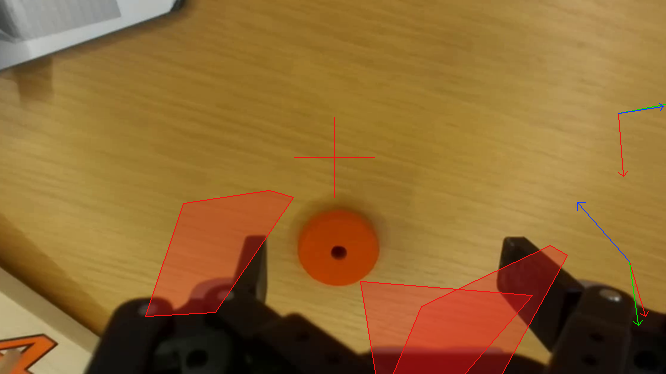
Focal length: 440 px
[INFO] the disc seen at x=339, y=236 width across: 3.8cm
